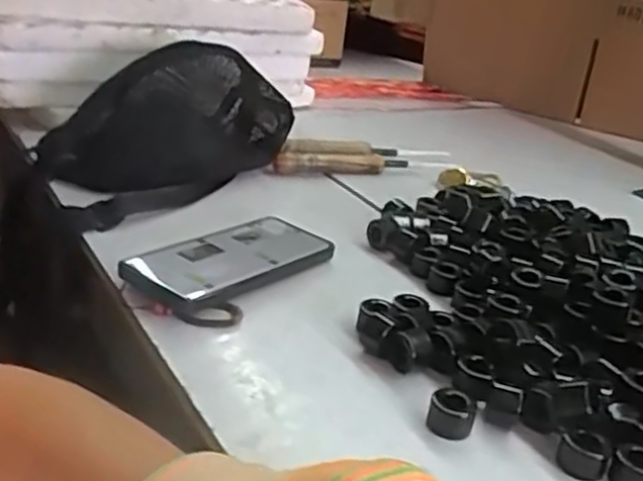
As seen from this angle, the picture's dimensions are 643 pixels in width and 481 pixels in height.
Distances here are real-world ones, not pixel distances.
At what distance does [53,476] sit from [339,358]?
23.0cm

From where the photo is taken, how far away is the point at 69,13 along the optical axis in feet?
2.603

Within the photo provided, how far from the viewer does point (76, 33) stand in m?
0.784

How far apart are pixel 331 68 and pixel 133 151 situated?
71.5 centimetres

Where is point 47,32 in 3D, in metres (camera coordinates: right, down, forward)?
(-0.292, -0.221, 0.776)

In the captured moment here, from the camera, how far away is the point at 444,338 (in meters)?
0.476

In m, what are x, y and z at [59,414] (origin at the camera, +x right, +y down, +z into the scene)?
(-0.115, 0.077, 0.322)

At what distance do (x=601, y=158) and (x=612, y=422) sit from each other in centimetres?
64.8

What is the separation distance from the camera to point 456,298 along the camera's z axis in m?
0.548

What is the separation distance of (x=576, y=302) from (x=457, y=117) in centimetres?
65.5

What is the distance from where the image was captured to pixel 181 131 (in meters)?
0.694

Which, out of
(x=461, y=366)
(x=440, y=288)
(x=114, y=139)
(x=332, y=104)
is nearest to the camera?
(x=461, y=366)

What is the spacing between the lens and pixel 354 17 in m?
1.696

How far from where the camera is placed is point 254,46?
0.867m

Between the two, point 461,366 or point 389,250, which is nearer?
point 461,366

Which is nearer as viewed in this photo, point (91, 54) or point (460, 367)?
point (460, 367)

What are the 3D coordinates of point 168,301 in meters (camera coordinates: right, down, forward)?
(-0.104, 0.042, 0.497)

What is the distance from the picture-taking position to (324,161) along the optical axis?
0.790m

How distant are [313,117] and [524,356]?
2.115 ft

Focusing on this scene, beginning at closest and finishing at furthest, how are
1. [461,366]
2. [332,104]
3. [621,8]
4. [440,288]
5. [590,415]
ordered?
[590,415] < [461,366] < [440,288] < [621,8] < [332,104]

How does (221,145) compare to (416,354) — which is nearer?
(416,354)

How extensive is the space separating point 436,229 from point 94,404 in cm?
37.7

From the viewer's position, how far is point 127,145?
27.48 inches
